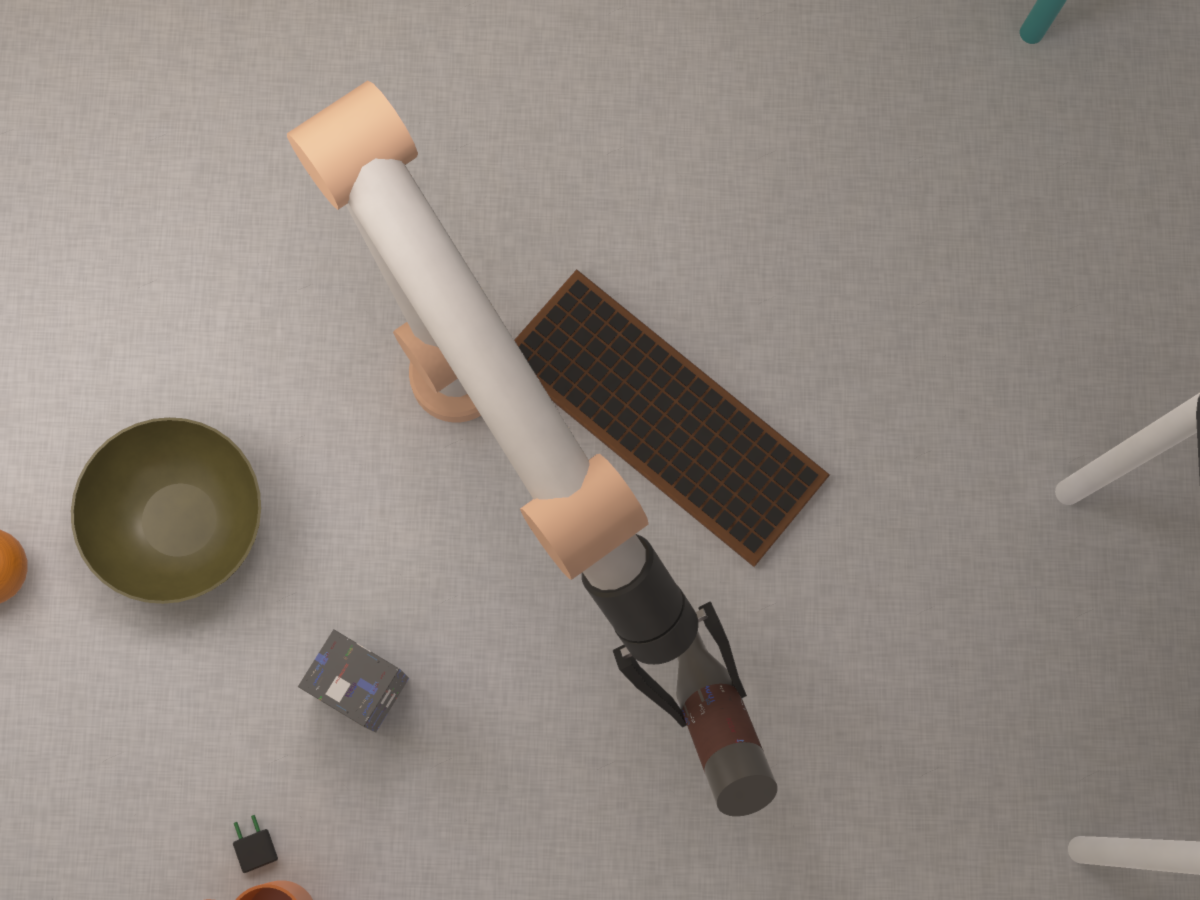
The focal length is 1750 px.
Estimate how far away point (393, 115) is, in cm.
146.7
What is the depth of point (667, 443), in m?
1.89
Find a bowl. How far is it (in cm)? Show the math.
Pixel: (166, 510)
Edges: (71, 510), (260, 510)
Apparent span = 260 − 71 = 189 px
Physical span ≈ 19.2 cm
Depth = focal length × physical span / apparent span = 1750 × 19.2 / 189 = 177.8 cm
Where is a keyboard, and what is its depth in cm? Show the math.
Pixel: (668, 418)
Edges: (538, 312), (791, 520)
Apparent span = √((791 − 538)² + (520 − 312)²) = 328 px
Physical span ≈ 35.7 cm
Depth = focal length × physical span / apparent span = 1750 × 35.7 / 328 = 190.5 cm
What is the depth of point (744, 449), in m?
1.89
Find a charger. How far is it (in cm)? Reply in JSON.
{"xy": [254, 848], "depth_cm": 179.4}
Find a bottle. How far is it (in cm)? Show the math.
Pixel: (723, 734)
Edges: (691, 736), (747, 714)
Apparent span = √((747 − 691)² + (736 − 714)²) = 60 px
Physical span ≈ 5.8 cm
Depth = focal length × physical span / apparent span = 1750 × 5.8 / 60 = 169.2 cm
